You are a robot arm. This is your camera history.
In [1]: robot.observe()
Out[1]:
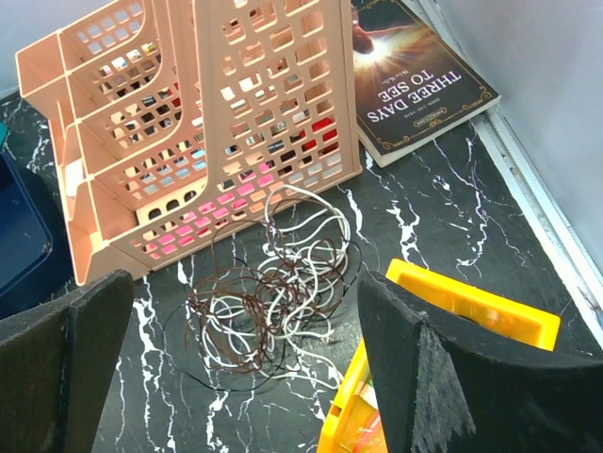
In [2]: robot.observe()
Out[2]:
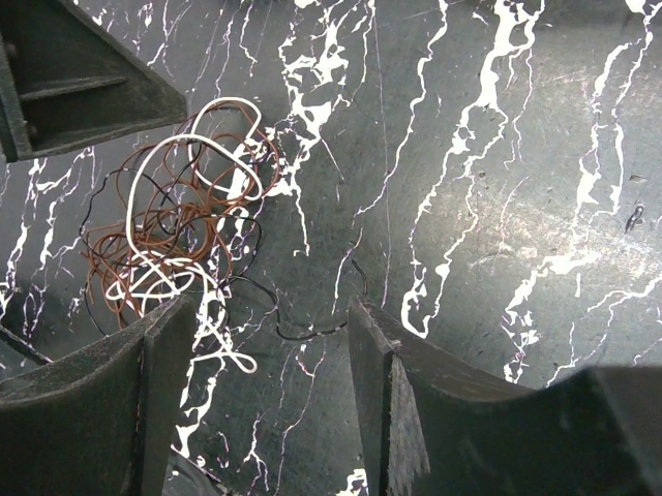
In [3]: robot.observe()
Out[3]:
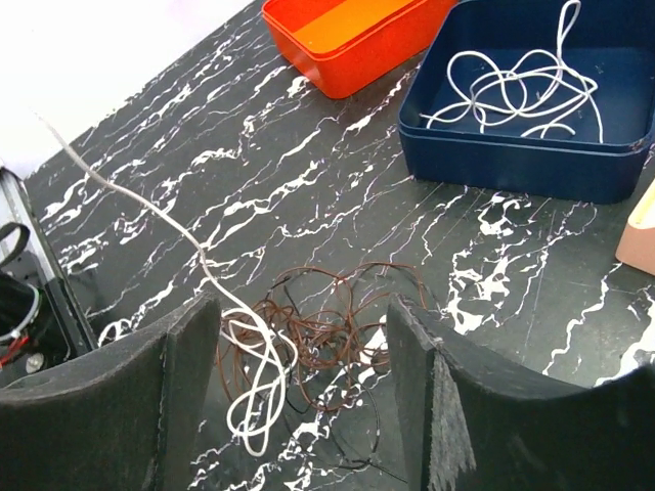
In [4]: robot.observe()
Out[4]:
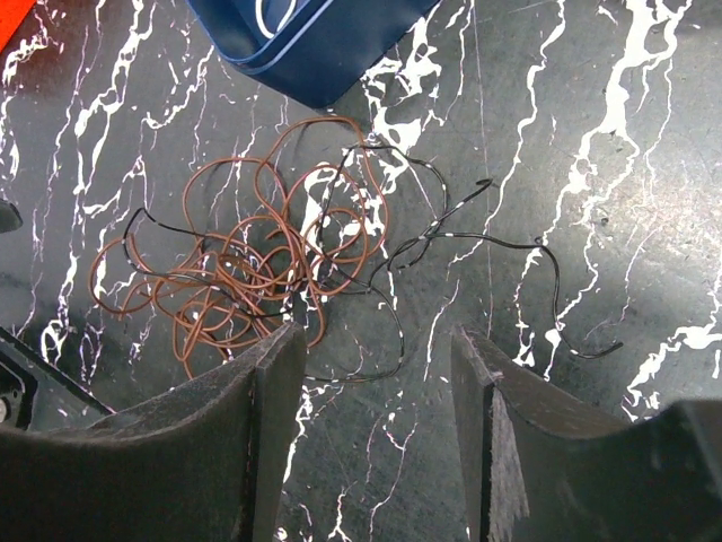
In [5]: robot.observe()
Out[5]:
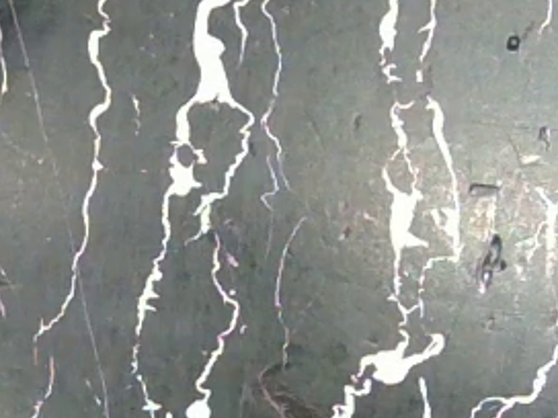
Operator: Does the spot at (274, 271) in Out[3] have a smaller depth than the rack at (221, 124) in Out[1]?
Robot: no
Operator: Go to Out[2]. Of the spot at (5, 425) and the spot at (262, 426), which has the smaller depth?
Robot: the spot at (5, 425)
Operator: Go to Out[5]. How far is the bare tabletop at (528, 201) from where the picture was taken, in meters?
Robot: 0.242 m
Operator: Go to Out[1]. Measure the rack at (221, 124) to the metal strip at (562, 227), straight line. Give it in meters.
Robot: 0.333 m
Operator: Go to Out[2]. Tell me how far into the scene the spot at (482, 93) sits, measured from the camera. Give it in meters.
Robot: 0.252 m
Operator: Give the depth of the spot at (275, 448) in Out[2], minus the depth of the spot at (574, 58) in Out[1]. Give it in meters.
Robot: -0.083 m
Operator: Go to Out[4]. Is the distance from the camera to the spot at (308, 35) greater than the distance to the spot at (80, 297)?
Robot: no
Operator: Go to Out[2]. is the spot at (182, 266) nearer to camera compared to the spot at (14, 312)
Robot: yes
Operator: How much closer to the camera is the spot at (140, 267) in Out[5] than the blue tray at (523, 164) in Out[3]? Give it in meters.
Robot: 0.070 m
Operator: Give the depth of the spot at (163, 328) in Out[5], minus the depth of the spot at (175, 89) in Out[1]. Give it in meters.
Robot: -0.187 m
